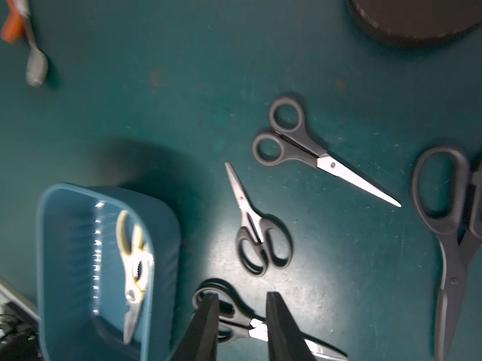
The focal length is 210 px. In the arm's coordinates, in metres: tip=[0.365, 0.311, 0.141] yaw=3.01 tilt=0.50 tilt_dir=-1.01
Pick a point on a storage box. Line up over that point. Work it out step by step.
Storage box: at (70, 264)
Spot straight below the gripper: (231, 310)
Gap right in the picture ≈ -0.263 m
Gap up in the picture ≈ -0.058 m, ignoring height (the point only appears above the landing spot because of the viewpoint)
Picture right, in the arm's axes = (cos(yaw), sin(yaw)) = (cos(3.01), sin(3.01)) = (-0.991, 0.131)
Picture up, in the arm's axes = (-sin(yaw), cos(yaw)) = (-0.131, -0.991)
Move = gap right × picture right + gap up × picture up = -0.263 × (-0.991, 0.131) + (-0.058) × (-0.131, -0.991) = (0.268, 0.023) m
Goal = tip + move = (0.365, 0.311) + (0.268, 0.023) = (0.633, 0.334) m
Distance to move = √(0.268² + 0.023²) = 0.269 m
Lined up to begin with (within 0.02 m)? 0.269 ≥ 0.02, so no
